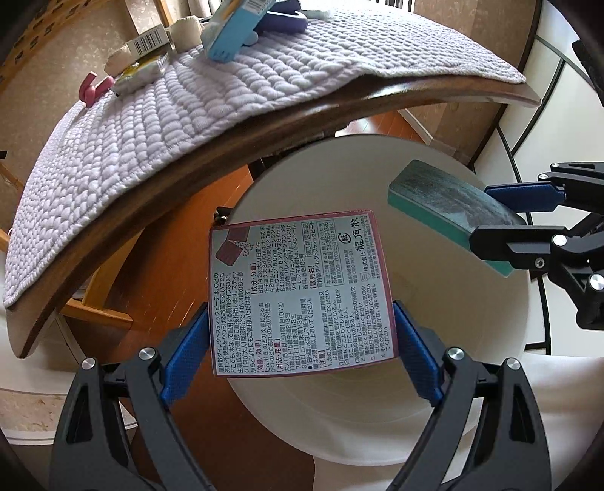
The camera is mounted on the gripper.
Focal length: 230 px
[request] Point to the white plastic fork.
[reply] No white plastic fork in view, so I can't say.
[request] Tell me how far into the scene the white bin @ 378,159 sits, measured from the camera.
[reply] 0.191 m
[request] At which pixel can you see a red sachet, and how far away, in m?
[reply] No red sachet in view, so I can't say.
